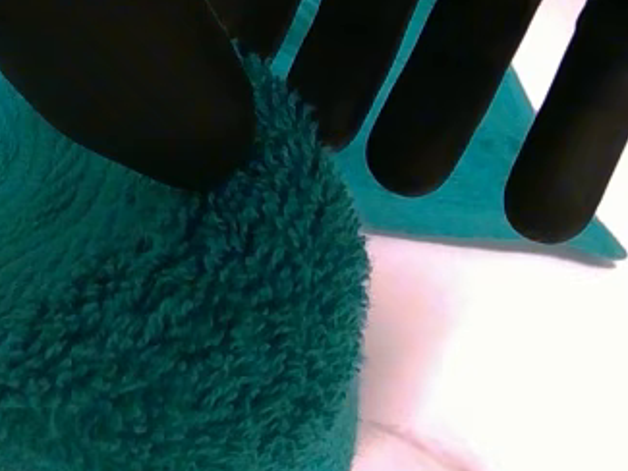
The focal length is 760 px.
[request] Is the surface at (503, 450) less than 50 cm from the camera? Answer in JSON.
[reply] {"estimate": true}
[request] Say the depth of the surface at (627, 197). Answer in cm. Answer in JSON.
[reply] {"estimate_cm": 36.5}
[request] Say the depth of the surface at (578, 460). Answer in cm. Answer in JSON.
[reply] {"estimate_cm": 23.4}
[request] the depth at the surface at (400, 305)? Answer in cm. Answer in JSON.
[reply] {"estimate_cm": 23.3}
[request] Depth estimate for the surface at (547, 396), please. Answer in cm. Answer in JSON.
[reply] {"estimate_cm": 24.2}
